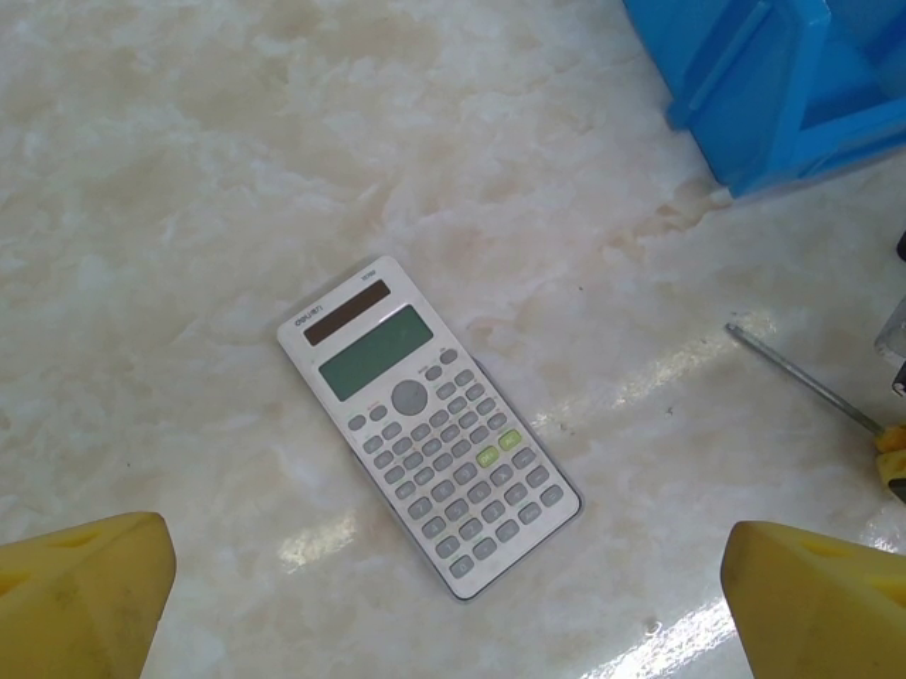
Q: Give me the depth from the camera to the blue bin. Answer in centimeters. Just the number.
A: 24.6
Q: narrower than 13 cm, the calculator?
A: yes
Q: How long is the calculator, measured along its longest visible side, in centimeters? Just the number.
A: 16.8
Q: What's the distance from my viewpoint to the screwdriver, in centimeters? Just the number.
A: 29.0
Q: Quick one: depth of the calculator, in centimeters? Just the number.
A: 27.7
